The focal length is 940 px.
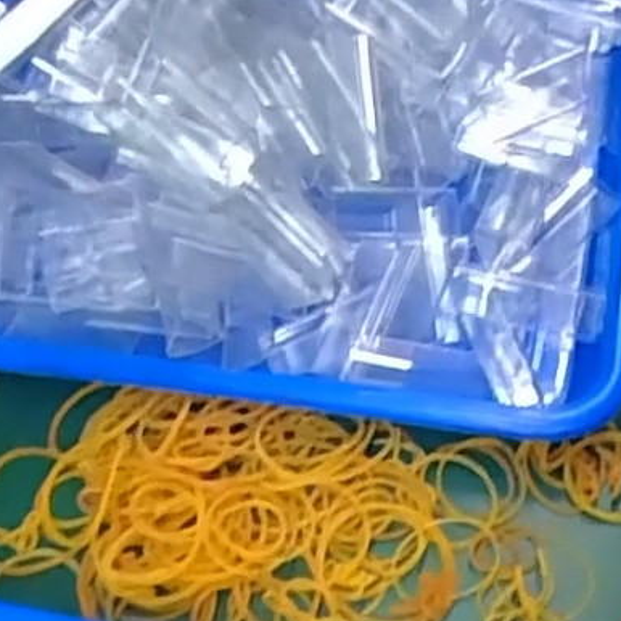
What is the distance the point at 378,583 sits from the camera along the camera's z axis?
1.017ft

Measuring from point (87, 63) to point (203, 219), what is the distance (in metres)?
0.111

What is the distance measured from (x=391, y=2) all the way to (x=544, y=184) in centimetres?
9.6

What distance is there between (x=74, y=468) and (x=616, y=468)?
198 mm

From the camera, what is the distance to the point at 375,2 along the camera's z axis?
1.286 ft

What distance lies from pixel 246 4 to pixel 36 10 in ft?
0.333

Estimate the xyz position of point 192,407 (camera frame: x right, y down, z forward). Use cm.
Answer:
(-4.4, 3.7, 35.3)

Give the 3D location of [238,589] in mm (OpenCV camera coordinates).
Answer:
(-24, 95, 313)

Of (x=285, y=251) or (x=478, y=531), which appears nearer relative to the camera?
(x=478, y=531)

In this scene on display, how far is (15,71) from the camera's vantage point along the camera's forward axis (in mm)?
445

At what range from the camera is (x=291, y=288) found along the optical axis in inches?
13.91

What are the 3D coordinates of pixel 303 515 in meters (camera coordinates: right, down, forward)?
(-0.002, 0.072, 0.326)

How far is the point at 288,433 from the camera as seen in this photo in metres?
0.346

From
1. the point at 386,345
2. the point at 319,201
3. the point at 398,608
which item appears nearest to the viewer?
the point at 398,608

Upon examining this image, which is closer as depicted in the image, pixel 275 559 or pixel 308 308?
pixel 275 559

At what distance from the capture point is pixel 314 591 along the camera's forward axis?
310mm

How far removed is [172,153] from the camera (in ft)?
1.214

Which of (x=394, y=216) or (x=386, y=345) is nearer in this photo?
(x=386, y=345)

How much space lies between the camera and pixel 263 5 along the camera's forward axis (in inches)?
15.86

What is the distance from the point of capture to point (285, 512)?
0.327 m

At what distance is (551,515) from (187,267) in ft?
0.522

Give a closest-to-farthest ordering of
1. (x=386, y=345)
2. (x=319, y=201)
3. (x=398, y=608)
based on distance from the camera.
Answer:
1. (x=398, y=608)
2. (x=386, y=345)
3. (x=319, y=201)

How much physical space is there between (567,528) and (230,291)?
14.9 centimetres
